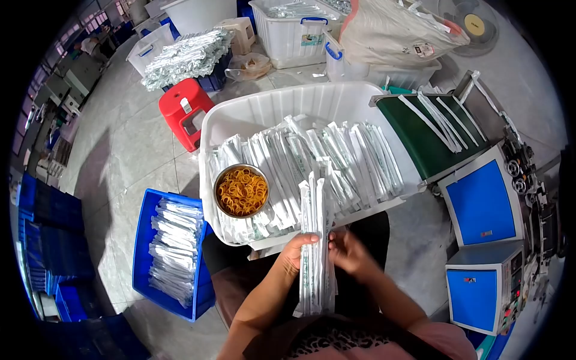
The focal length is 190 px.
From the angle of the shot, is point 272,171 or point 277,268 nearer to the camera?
point 277,268

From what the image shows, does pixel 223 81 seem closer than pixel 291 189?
No

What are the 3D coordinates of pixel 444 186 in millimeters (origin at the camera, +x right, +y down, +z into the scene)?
(863, -33, 784)

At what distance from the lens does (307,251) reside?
0.340m

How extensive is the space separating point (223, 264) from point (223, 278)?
3.8 cm

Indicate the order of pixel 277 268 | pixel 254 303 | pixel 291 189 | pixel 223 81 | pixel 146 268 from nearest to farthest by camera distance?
pixel 254 303, pixel 277 268, pixel 291 189, pixel 146 268, pixel 223 81

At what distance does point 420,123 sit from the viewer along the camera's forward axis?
52.5 cm

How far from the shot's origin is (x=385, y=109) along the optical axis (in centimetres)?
53.2

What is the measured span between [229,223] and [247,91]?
3.414 ft

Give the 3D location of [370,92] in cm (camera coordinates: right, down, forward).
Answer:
(31.4, -39.8, 60.8)

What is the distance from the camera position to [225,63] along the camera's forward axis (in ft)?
3.414

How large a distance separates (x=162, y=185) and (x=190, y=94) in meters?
0.588

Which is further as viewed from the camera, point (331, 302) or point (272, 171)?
point (272, 171)

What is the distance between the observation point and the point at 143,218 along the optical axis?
0.669 meters

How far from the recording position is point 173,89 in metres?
0.774

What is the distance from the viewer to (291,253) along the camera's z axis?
36.3 centimetres

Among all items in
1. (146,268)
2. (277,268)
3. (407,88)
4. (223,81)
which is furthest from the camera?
(223,81)

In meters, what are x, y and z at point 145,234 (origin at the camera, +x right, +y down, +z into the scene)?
(-0.732, 0.214, 0.689)

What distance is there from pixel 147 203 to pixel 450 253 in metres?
1.729

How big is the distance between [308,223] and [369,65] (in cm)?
81.8

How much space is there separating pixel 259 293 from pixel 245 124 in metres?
0.617

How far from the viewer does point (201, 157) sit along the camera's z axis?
1.734 ft

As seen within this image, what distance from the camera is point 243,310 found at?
298 mm
